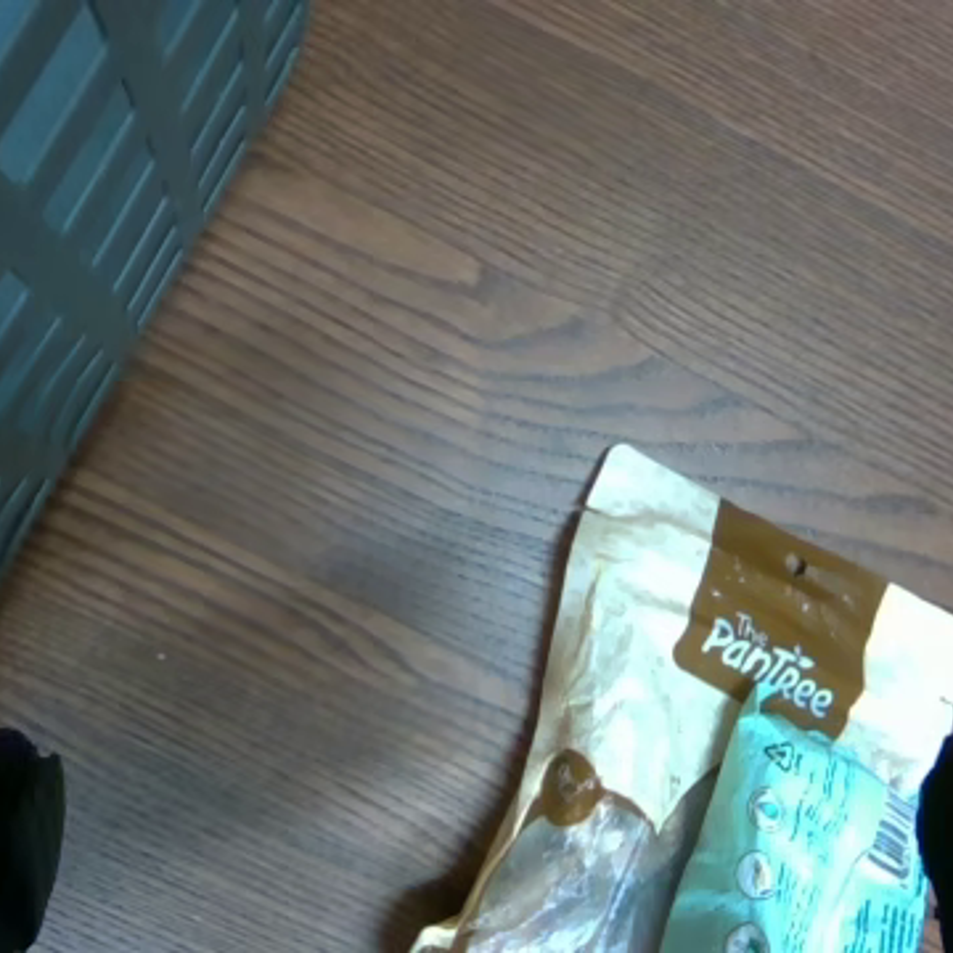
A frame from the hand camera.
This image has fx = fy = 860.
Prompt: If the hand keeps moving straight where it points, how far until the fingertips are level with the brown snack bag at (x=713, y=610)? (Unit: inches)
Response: 6.4 inches

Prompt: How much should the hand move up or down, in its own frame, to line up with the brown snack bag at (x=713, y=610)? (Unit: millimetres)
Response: down: 90 millimetres

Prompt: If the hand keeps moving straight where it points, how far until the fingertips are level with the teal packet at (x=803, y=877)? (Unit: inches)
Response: 4.0 inches

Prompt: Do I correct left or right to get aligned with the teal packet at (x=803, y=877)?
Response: right

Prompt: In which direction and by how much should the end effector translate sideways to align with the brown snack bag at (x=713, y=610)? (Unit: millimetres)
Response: right: 82 millimetres

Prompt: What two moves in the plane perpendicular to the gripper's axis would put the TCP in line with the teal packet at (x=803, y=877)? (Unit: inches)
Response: right: 3.9 inches, then down: 5.6 inches

